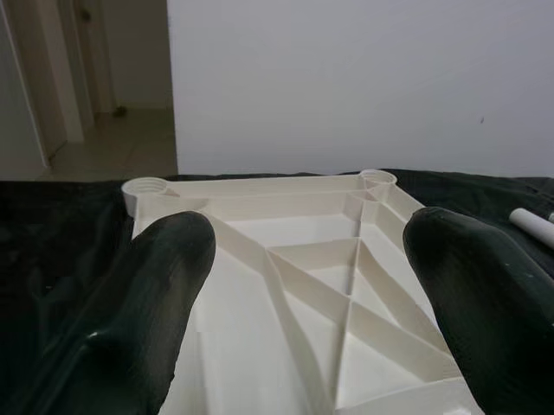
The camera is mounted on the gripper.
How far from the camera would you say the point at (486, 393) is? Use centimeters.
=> 6.8cm
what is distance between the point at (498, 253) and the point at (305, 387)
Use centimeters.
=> 18.7cm
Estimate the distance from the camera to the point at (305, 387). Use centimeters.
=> 21.9cm
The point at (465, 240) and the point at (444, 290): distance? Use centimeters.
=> 1.5cm
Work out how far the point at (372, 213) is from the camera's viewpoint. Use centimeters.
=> 42.8cm
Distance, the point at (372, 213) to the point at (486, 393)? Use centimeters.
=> 36.8cm
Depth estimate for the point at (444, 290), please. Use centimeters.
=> 8.1cm
